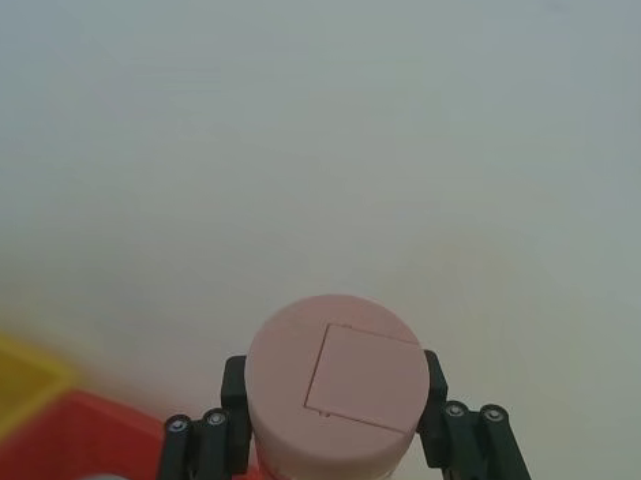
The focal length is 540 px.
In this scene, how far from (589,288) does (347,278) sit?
0.133 meters

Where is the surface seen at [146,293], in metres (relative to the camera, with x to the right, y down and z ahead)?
(-0.126, 0.039, 0.383)

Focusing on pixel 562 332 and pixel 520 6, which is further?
pixel 562 332

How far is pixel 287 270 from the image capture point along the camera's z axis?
1.116ft

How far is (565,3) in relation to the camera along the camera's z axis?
24.4 centimetres

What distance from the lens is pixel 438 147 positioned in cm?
28.4

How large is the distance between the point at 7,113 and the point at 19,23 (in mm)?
61

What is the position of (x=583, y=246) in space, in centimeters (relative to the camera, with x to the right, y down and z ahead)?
(13.2, 0.3, 27.2)

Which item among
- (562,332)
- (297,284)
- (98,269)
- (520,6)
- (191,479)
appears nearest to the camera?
(191,479)

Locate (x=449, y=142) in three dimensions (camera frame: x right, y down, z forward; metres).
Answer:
(0.066, -0.050, 0.281)

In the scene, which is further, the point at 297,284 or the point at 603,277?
the point at 297,284

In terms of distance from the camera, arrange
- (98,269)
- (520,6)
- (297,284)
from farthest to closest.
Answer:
(98,269) → (297,284) → (520,6)

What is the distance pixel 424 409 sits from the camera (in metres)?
0.152

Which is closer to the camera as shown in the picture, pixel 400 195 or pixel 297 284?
pixel 400 195

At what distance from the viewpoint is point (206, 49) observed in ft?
1.030

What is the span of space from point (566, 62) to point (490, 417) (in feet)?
0.584

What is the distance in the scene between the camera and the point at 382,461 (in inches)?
5.48

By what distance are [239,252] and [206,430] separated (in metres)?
0.209

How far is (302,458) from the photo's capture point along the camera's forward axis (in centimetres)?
13.8

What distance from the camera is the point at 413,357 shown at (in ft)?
0.503

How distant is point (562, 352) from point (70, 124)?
0.335m

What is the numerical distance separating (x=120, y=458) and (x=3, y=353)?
12.5 centimetres

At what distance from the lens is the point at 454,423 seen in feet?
0.479
